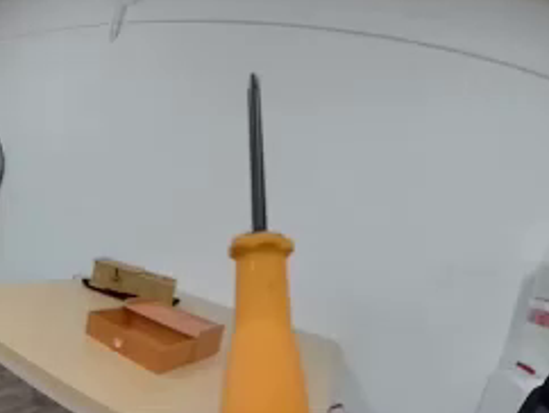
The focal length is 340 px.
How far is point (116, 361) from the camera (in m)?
0.663
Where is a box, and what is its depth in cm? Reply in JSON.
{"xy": [112, 275], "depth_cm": 115.5}
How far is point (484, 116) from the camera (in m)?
1.203
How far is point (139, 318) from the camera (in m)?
0.840
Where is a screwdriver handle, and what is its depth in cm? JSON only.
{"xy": [268, 407], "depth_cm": 10.0}
